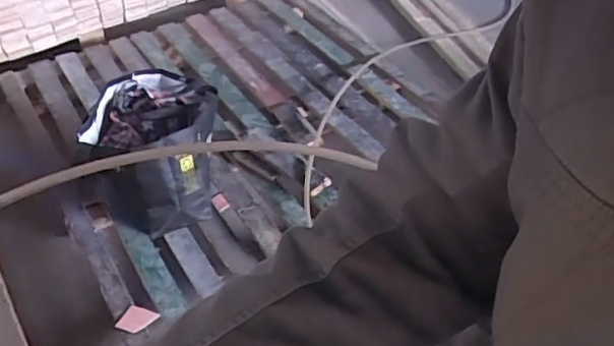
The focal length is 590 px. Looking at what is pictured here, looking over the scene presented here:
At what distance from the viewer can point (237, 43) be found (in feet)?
5.83

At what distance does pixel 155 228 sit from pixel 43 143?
0.54 meters

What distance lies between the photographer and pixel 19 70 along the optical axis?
162.2 cm

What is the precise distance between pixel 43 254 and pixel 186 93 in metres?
0.50

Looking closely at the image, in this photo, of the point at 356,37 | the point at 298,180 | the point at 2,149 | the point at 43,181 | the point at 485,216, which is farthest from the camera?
the point at 356,37

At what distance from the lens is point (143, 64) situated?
1.71m

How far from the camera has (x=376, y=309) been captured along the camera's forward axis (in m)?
0.36

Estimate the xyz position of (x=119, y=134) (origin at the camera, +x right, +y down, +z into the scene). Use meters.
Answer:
(-0.395, -0.080, 1.249)

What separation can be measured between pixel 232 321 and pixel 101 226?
3.612 feet

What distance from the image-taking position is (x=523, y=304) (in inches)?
10.94

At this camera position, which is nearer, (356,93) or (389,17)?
(356,93)

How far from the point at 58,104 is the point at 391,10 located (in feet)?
3.88

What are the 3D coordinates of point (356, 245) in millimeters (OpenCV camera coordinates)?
(31, 45, 368)

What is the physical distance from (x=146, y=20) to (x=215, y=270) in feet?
3.17

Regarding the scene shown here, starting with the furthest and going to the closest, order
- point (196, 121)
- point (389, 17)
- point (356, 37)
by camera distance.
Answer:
point (389, 17)
point (356, 37)
point (196, 121)

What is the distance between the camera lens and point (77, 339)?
4.083 feet

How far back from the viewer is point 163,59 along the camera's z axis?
1723mm

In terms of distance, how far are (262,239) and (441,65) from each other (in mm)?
825

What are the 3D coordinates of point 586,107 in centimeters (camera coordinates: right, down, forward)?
(11.0, -2.6, 23.3)

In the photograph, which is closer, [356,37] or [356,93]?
[356,93]

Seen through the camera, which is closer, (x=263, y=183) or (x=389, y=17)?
(x=263, y=183)

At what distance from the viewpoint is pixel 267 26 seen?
182.0 cm

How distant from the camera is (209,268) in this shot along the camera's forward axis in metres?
1.18
